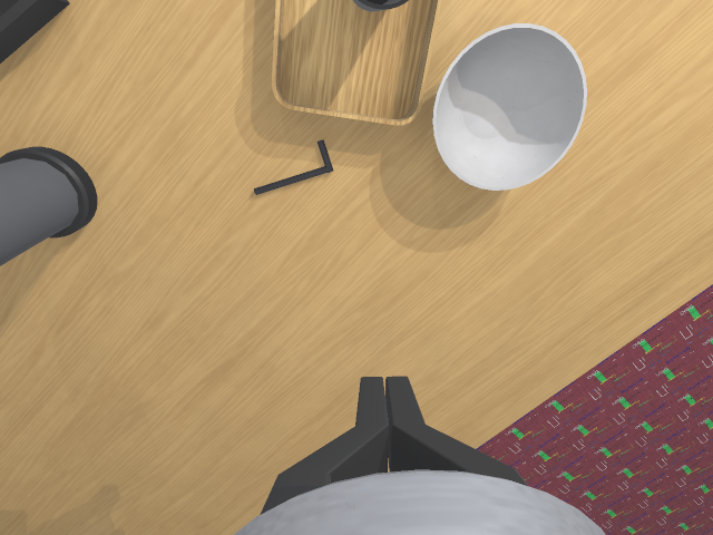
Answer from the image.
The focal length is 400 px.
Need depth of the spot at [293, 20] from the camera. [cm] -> 36.3 cm.
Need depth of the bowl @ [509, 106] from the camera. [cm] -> 40.5 cm.
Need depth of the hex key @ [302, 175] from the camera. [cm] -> 41.9 cm.
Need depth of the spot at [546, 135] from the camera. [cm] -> 39.8 cm.
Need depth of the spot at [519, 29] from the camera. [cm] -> 33.7 cm.
